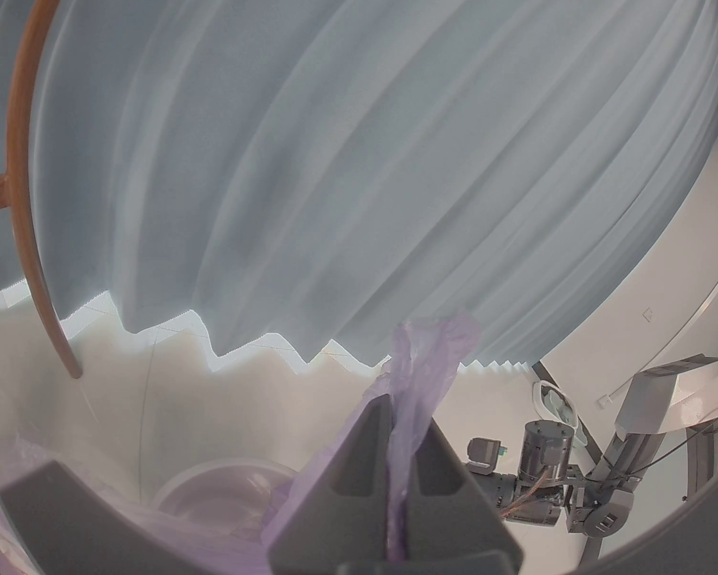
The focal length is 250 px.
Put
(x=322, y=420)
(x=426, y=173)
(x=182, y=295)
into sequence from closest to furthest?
1. (x=426, y=173)
2. (x=182, y=295)
3. (x=322, y=420)

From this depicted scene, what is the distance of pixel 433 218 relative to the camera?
417mm

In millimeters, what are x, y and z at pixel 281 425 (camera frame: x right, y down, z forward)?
(-180, 310, 515)

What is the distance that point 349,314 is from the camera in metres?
0.552

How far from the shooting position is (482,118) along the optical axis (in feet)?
1.087

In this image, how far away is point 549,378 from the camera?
1567 mm

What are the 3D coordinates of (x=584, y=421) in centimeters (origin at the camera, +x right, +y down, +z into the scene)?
(164.1, 105.3, 127.0)

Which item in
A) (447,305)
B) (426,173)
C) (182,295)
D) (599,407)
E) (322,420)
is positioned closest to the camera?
(426,173)

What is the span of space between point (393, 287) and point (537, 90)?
53.4 centimetres

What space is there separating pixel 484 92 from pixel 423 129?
130mm

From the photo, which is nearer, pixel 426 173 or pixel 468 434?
pixel 426 173

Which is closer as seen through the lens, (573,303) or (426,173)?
(426,173)

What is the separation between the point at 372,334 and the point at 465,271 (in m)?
0.320

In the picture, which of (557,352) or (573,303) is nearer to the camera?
(573,303)

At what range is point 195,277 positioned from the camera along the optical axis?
18.68 inches

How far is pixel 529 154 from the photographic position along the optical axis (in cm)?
41.7

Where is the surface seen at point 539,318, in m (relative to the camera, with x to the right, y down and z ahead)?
(0.827, 0.159, 0.961)

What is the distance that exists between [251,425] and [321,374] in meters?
0.250

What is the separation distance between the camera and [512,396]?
3.914 feet

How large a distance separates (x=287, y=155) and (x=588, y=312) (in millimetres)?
2028

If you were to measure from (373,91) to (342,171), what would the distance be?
0.402ft

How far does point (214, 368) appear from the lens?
0.520 metres

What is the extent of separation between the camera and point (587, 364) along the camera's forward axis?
1.358 metres
